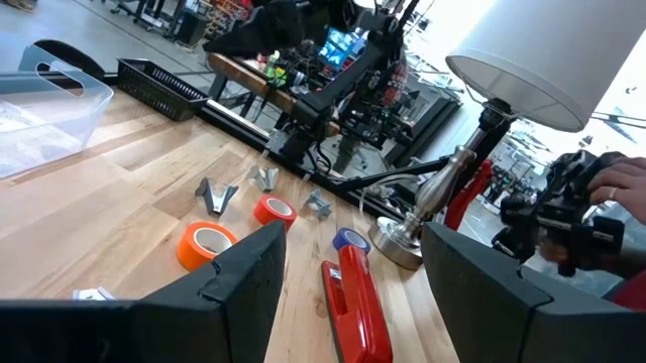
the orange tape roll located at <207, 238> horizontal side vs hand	left
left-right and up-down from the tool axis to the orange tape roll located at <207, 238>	14.3 cm to the left, 12.6 cm down
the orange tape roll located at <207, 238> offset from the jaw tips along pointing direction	22.5 cm
